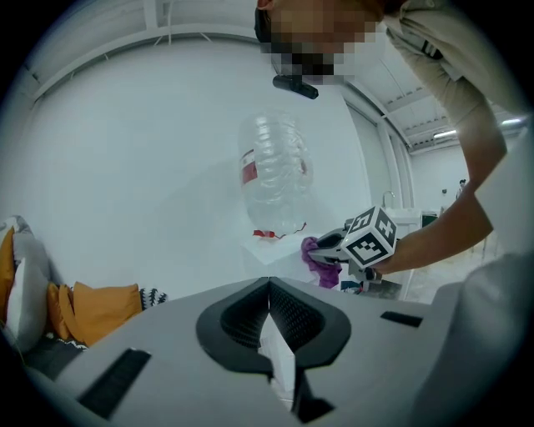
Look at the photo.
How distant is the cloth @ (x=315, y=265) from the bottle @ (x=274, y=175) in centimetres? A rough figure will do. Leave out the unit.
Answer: 29
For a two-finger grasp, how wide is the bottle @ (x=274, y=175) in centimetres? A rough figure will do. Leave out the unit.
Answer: 25
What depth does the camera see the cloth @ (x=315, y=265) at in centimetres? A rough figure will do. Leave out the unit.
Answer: 31
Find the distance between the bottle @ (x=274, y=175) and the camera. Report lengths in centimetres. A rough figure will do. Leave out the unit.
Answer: 38
